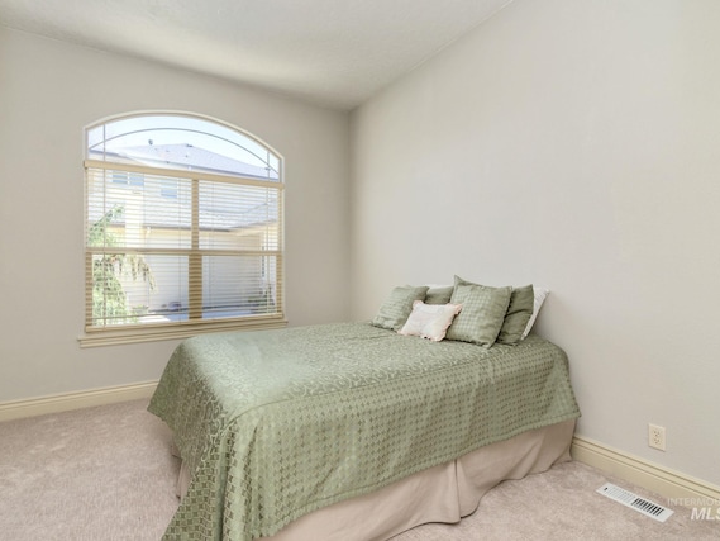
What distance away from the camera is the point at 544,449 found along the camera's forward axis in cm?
241

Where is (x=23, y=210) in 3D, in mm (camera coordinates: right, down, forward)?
(-2431, -429, 3072)

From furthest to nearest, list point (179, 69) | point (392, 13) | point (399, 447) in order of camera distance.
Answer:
point (179, 69)
point (392, 13)
point (399, 447)

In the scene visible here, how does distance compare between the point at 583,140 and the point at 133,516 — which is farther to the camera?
the point at 583,140

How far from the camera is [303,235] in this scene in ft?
14.1

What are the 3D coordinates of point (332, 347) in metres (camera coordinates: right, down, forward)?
(-0.16, 0.43, 2.42)

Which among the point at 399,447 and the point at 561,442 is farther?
the point at 561,442

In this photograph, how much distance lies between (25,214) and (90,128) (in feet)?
2.64

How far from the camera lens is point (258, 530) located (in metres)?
1.50

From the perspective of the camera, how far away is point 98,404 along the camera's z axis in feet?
10.9

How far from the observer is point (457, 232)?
3256mm

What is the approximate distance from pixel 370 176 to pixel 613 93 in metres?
2.28

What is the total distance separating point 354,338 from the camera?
2.68 meters

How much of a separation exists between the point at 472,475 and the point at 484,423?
0.85 ft

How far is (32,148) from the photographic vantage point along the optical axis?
3091mm

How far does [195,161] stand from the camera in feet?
12.3

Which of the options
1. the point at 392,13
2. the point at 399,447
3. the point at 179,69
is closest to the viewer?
the point at 399,447

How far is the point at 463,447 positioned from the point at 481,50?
2.61 m

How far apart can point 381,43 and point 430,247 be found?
5.19 ft

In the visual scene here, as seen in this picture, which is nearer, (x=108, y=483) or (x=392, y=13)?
(x=108, y=483)

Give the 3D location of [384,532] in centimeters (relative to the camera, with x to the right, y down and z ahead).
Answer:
(10, 111, 185)

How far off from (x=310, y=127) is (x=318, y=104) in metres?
0.24

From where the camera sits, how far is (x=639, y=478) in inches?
88.5
